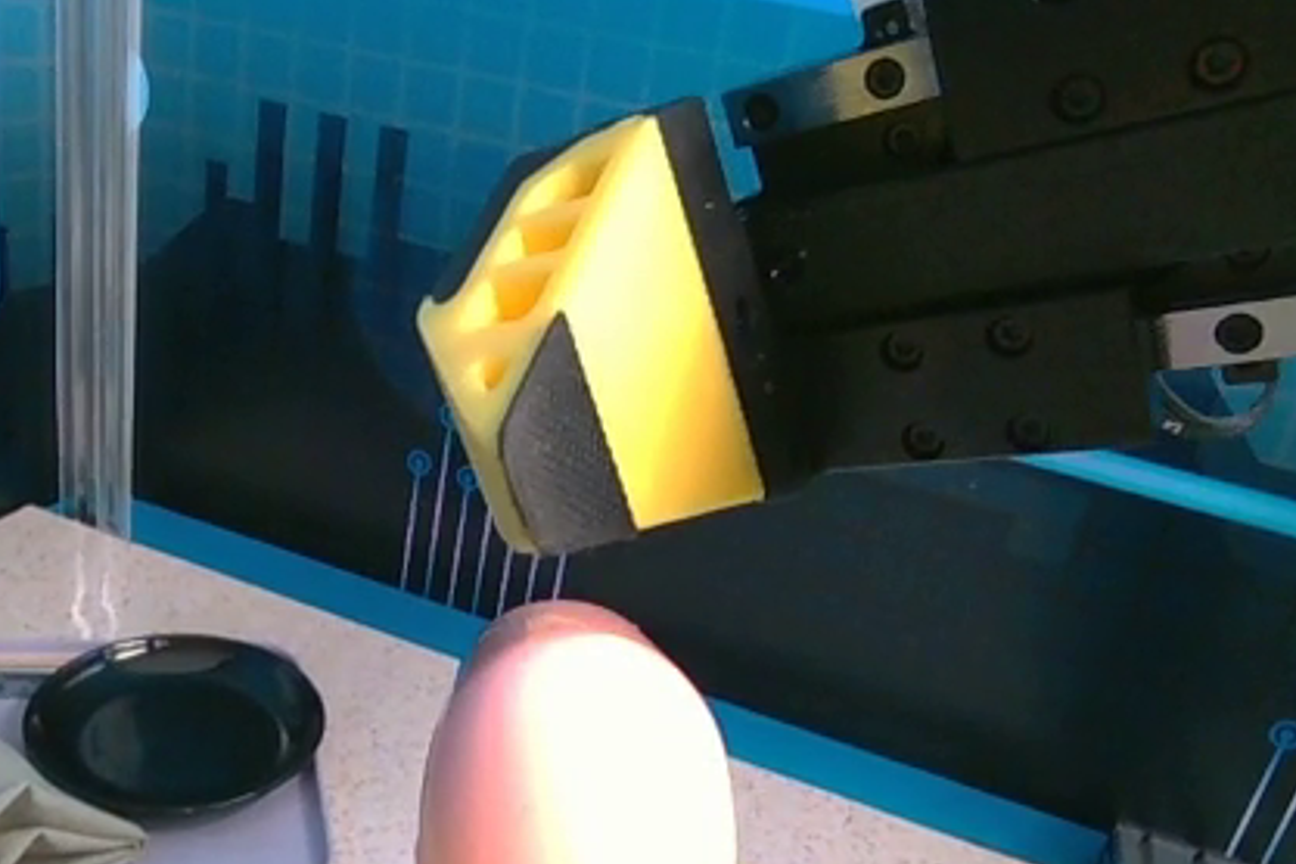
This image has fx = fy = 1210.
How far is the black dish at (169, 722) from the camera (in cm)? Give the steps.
True span ~ 14.7 cm
Opposite edges: (23, 725), (321, 725)
Apparent span = 321 - 23 = 298 px
Depth = focal length * true span / apparent span = 1210 * 14.7 / 298 = 59.7 cm
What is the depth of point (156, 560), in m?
0.810
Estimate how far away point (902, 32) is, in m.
0.167
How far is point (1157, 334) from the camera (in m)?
0.166
